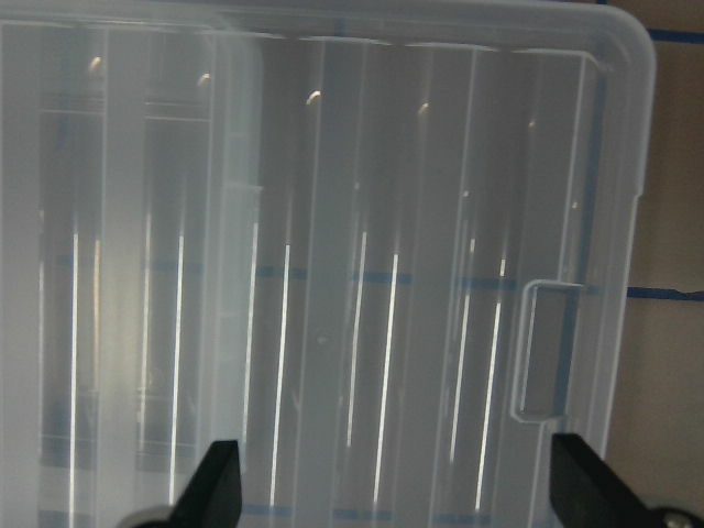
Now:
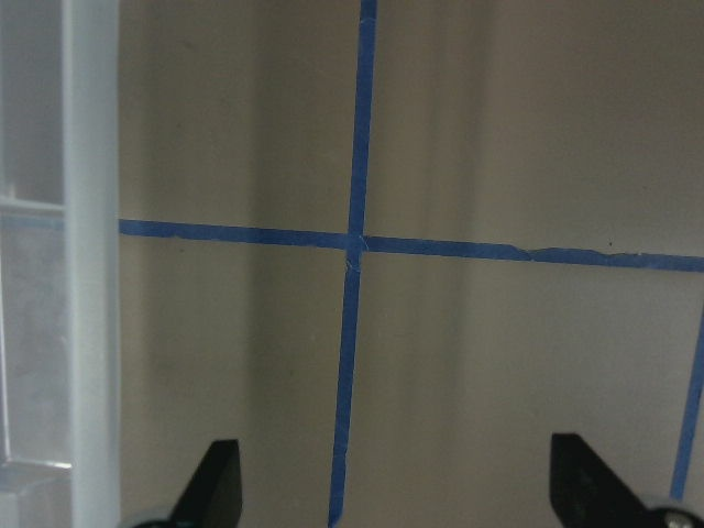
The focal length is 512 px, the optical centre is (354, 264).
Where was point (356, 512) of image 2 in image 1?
hidden
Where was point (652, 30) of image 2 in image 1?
out of view
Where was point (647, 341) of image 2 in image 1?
out of view
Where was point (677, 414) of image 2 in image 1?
out of view
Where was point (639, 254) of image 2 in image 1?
out of view
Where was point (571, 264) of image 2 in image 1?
out of view
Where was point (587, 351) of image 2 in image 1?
out of view
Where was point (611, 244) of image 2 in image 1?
out of view
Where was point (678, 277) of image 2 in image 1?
out of view
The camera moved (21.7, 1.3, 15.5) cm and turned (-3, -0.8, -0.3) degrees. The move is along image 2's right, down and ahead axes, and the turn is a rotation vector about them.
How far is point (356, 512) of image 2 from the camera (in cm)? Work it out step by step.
Match in image 1: hidden, so can't triangulate
Depth by eye ≈ 36.6 cm
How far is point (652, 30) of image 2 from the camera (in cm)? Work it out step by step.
Match in image 1: out of view, so can't triangulate
Depth by eye ≈ 31.4 cm
